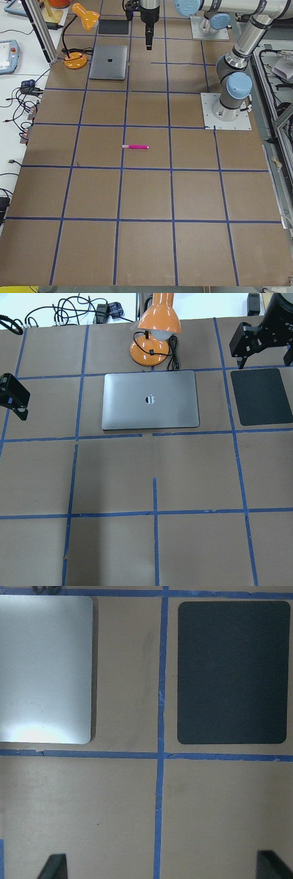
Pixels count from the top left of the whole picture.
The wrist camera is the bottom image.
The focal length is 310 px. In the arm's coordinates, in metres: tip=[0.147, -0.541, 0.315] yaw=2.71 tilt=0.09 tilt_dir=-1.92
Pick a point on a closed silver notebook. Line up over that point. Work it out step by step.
Closed silver notebook: pixel (42, 666)
Going straight down, the gripper lands at: (147, 780)
Gap right in the image ≈ -0.151 m
Gap up in the image ≈ 0.174 m
Image right, in the arm's axes = (cos(yaw), sin(yaw)) = (cos(2.71), sin(2.71)) = (-0.908, 0.418)
Image up, in the arm's axes = (-sin(yaw), cos(yaw)) = (-0.418, -0.908)
Move = gap right × image right + gap up × image up = -0.151 × (-0.908, 0.418) + 0.174 × (-0.418, -0.908) = (0.064, -0.221) m
New position = tip + move = (0.147, -0.541) + (0.064, -0.221) = (0.211, -0.762) m
Distance to move = √(0.064² + (-0.221)²) = 0.230 m
Already lined up (within 0.02 m)? 0.230 ≥ 0.02, so no
